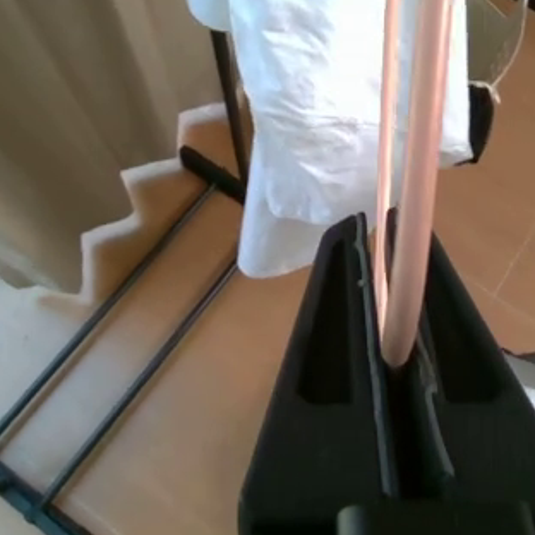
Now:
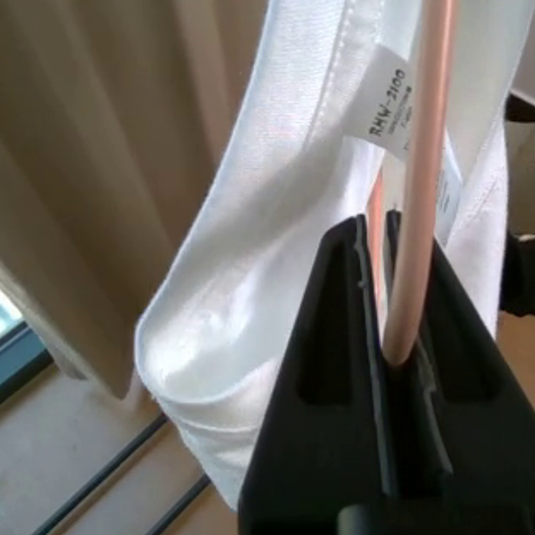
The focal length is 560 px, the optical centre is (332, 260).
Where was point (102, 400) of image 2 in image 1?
[49, 296]
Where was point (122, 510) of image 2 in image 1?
[86, 389]
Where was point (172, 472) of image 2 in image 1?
[129, 349]
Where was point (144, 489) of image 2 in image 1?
[105, 367]
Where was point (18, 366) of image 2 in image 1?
out of view
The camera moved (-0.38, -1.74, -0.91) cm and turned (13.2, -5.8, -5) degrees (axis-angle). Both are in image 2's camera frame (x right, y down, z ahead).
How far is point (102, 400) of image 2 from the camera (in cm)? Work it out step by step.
In image 1: (49, 296)
Lens distortion: small
Corrected for the turn = (49, 296) rotated by (-13.2, 5.8, 5) degrees = (101, 402)
Disparity in y = 402 - 400 = 2 px, too small to triangulate
Estimated depth ≈ 124.6 cm
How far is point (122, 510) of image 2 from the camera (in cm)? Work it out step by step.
In image 1: (86, 389)
Lens distortion: small
Corrected for the turn = (86, 389) rotated by (-13.2, 5.8, 5) degrees = (119, 505)
Disparity in y = 505 - 510 = -5 px, too small to triangulate
Estimated depth ≈ 111.4 cm
